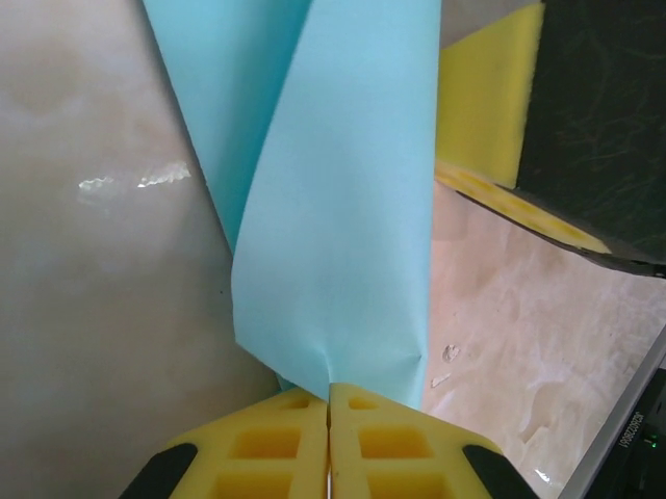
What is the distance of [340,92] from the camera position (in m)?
0.074

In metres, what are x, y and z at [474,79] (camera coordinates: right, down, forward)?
(0.025, -0.030, 0.070)

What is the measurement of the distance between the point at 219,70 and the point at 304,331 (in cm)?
5.3

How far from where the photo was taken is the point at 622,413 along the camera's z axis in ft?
0.989

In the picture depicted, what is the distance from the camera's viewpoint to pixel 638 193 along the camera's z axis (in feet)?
0.199

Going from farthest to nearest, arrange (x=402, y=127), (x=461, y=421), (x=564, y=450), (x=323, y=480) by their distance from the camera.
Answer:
(x=564, y=450)
(x=461, y=421)
(x=402, y=127)
(x=323, y=480)

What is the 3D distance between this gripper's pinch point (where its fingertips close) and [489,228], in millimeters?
94

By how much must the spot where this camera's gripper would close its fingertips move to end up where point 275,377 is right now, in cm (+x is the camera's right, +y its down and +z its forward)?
(-1.3, -0.4, 0.4)

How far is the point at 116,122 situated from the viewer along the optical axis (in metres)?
0.070

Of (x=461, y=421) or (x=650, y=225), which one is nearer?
(x=650, y=225)

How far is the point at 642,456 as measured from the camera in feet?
0.945

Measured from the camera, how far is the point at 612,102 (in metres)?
0.060

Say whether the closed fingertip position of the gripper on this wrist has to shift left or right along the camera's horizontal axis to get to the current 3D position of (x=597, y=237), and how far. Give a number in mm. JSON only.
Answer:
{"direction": "right", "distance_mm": 46}

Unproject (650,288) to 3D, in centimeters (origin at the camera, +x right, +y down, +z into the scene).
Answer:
(25.9, 2.8, 32.3)

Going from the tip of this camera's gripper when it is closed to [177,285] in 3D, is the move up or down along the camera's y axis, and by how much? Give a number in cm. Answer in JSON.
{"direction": "up", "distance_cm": 2.8}

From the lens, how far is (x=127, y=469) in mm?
78

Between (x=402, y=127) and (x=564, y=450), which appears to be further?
(x=564, y=450)

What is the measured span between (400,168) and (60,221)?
0.060 metres

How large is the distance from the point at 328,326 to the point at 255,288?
0.061 feet

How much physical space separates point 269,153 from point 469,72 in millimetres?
38

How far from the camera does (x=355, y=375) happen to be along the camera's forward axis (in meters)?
0.095

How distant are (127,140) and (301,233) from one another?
0.035 m

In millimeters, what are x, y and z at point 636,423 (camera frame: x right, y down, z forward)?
(229, 126, 300)

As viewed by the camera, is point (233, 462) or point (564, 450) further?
point (564, 450)

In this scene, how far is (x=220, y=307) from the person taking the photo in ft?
0.282

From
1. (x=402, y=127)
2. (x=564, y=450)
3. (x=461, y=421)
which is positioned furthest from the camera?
(x=564, y=450)

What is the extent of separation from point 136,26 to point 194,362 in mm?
63
